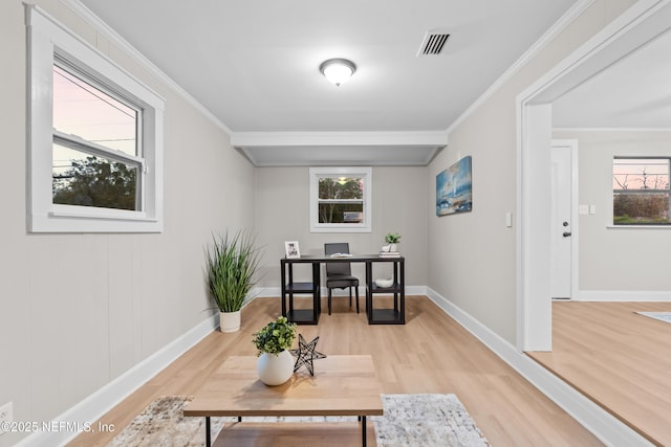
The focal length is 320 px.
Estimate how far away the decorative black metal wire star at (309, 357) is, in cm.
162.6
